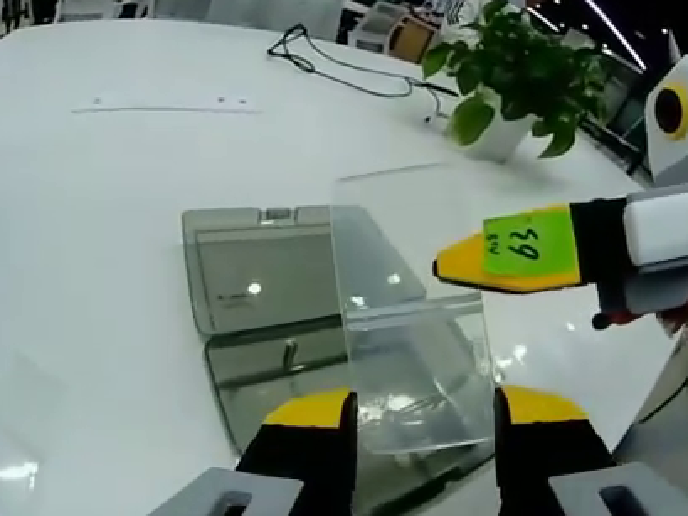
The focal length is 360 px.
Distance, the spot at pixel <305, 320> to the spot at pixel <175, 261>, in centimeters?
12.4 centimeters
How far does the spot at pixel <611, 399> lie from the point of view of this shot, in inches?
10.5 inches
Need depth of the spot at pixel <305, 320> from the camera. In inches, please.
8.2 inches
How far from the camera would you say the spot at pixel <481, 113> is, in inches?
21.0 inches
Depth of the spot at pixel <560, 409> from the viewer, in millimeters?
76 millimeters
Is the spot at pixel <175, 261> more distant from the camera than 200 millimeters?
yes
